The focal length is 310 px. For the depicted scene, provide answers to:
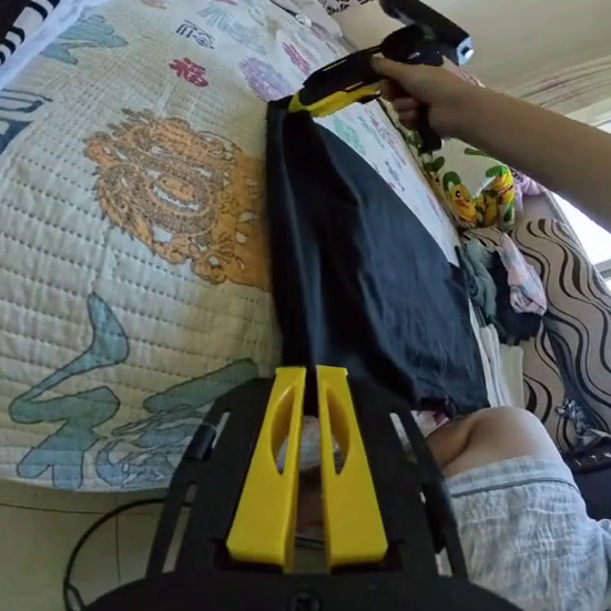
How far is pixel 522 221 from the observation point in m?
1.217

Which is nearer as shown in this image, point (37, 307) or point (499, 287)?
point (37, 307)

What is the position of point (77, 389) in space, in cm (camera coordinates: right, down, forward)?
(-11.5, 3.7, 12.8)

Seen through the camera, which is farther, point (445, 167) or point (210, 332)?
point (445, 167)

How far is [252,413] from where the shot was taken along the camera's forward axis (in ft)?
0.305

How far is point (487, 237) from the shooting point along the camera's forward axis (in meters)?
1.169

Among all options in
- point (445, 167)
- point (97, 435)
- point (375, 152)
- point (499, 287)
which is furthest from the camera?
point (445, 167)

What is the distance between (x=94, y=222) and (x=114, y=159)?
0.170ft

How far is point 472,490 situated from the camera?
22.2 centimetres

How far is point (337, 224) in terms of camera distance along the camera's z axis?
282 millimetres

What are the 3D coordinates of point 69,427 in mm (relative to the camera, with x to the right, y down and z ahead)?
(-131, 60, 133)

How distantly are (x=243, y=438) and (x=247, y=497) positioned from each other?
20 millimetres

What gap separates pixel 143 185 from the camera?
16.4 cm

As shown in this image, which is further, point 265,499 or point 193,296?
point 193,296

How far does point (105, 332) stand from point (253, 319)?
8.5 cm

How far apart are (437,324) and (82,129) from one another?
0.443 m

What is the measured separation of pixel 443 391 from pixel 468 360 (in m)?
0.168

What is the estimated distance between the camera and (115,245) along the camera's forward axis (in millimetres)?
138

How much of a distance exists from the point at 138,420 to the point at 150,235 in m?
0.101

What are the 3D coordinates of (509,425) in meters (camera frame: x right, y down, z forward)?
(0.248, 0.135, 0.308)

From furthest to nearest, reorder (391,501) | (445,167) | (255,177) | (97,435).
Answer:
(445,167), (255,177), (97,435), (391,501)

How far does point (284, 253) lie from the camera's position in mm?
212

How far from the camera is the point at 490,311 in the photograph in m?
0.838
